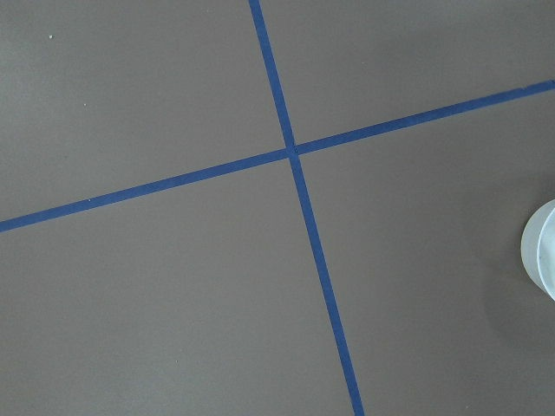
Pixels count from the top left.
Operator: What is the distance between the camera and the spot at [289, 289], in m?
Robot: about 0.403 m
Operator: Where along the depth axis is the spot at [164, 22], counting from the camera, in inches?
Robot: about 15.5 in
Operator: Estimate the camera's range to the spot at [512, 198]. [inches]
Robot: about 15.6 in
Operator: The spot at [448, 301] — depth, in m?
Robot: about 0.402 m
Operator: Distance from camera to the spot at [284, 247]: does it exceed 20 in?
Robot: no
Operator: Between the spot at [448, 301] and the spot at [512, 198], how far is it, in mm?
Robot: about 119 mm
